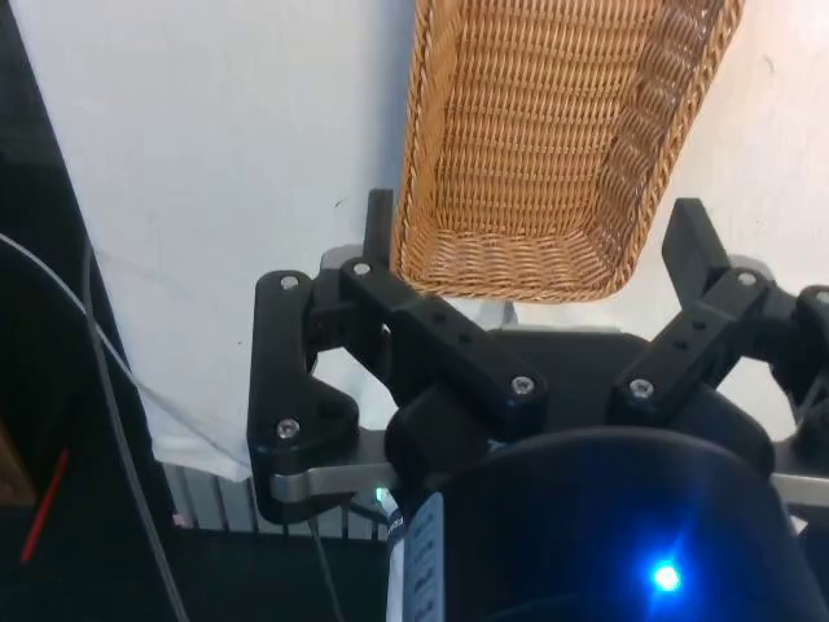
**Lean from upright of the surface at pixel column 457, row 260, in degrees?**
13°

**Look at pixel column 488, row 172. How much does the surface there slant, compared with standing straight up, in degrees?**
88°

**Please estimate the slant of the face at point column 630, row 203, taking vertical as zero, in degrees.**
19°

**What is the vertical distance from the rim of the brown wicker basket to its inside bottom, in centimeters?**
5.4 cm

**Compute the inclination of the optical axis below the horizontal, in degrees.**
45°

